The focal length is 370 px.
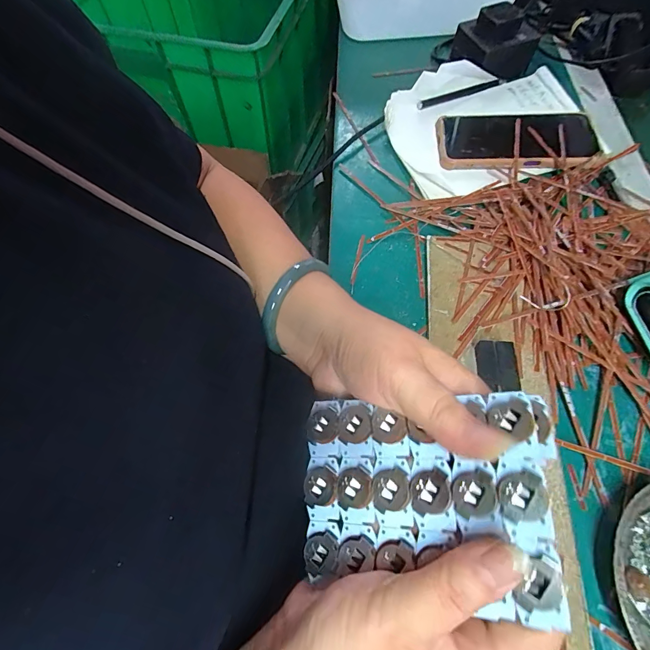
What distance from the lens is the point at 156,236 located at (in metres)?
0.180

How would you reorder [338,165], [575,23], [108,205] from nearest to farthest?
1. [108,205]
2. [338,165]
3. [575,23]

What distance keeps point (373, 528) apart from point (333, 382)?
0.077 m

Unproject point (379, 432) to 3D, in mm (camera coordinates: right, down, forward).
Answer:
(27, 54, 189)

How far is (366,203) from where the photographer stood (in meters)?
0.407

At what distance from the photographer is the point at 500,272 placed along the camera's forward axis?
33.7 centimetres

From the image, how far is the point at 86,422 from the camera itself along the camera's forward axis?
176 millimetres

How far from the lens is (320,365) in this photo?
22.3 centimetres

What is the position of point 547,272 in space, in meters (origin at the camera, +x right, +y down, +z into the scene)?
(0.191, -0.045, 0.329)

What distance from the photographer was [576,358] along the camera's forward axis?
0.315 metres

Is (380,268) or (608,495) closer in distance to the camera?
(608,495)

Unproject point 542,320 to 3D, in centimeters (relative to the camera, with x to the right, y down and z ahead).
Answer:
(17.9, -0.4, 31.5)

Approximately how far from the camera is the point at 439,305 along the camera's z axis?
0.331 metres

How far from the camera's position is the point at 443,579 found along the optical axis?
0.144 metres

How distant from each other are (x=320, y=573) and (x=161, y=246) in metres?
0.176

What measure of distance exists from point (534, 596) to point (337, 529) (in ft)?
0.271

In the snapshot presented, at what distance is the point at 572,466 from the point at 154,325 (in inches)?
11.83

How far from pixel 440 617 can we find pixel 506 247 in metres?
0.305

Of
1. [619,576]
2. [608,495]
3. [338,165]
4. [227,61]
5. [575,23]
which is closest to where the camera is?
[619,576]

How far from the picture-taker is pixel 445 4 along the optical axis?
49.2cm

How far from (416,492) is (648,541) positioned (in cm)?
19.9

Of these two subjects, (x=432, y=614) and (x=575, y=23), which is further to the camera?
(x=575, y=23)

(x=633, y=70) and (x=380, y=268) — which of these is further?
(x=633, y=70)
